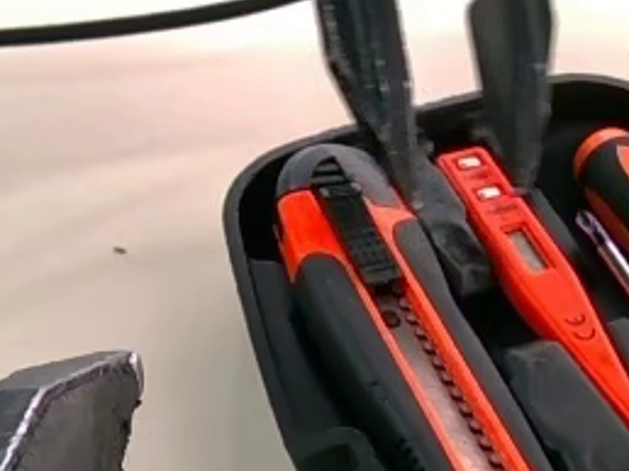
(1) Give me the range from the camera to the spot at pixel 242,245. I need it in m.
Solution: ~0.259m
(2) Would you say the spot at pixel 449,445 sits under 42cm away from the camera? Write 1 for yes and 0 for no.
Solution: 1
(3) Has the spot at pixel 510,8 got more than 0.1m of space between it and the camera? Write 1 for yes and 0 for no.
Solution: 1
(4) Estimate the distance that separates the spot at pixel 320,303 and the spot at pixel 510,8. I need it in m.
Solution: ~0.090m
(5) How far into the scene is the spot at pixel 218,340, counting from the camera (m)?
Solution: ~0.272m
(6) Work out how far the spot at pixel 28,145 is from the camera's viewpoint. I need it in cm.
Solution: ~34.2cm
